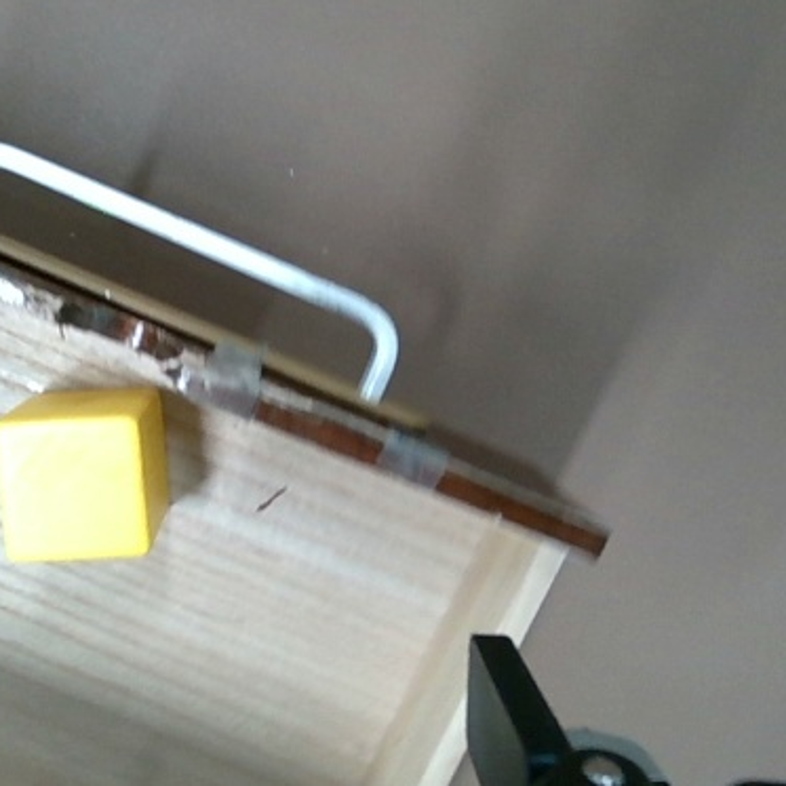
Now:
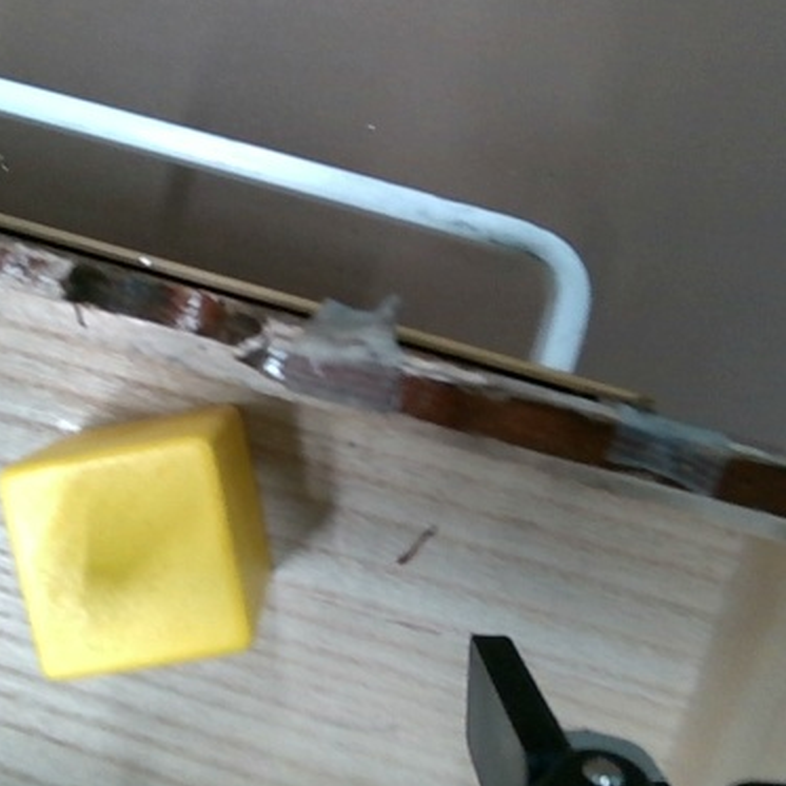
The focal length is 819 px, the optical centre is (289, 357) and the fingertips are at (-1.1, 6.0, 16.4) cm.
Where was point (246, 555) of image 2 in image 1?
[153, 495]
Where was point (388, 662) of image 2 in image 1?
[243, 576]
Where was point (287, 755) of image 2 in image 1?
[165, 632]
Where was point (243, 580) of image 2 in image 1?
[149, 512]
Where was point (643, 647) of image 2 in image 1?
[415, 583]
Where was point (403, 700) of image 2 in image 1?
[250, 602]
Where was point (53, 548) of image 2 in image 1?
[24, 478]
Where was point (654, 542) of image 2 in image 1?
[431, 514]
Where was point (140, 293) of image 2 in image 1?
[102, 321]
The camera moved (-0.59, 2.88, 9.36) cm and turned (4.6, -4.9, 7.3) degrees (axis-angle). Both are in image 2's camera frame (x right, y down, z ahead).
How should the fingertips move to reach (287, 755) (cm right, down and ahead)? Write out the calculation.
Same point in image 1: (165, 632)
Lens distortion: small
Corrected for the turn = (165, 632) rotated by (-4.6, 4.9, -7.3) degrees = (274, 714)
Parallax in y = 714 - 755 = -41 px
Pixels from centre = 714 - 357 = 357 px
Depth = (focal length × move down - pixels from centre × move ahead) / parallax = (819 × 2.88 - 357 × 9.36) / (-41) = (2358.72 - 3341.52) / (-41) = -982.8 / (-41) = 24.0 cm
Right of the camera = (x - centre x) × depth / focal length = (287 - 289) × 24.0 / 819 = -0.1 cm
Down from the camera = (y - centre y) × depth / focal length = (755 - 357) × 24.0 / 819 = 11.7 cm
Offset = (right, down, depth) - fingertips = (-0.1, 11.7, 24.0) - (-1.1, 6.0, 16.4) = (1.0, 5.7, 7.6) cm
If I closed now, would that point be between the fingertips? no
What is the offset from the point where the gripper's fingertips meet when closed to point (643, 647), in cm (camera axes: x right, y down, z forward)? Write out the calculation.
Same point in image 1: (415, 583)
Lens distortion: small
Corrected for the turn = (415, 583) rotated by (-4.6, 4.9, -7.3) degrees = (525, 637)
Parallax in x = 525 - 643 = -118 px
Pixels from centre = 525 - 289 = 236 px
Depth = (focal length × move right - pixels from centre × move ahead) / parallax = (819 × (-0.59) - 236 × 9.36) / (-118) = (-483.21 - 2208.96) / (-118) = -2692.17 / (-118) = 22.8 cm
Right of the camera ≈ 10.0 cm
Down from the camera ≈ 8.2 cm
Offset = (right, down, depth) - fingertips = (10.0, 8.2, 22.8) - (-1.1, 6.0, 16.4) = (11.1, 2.2, 6.4) cm
If I closed now, would that point be between the fingertips? no
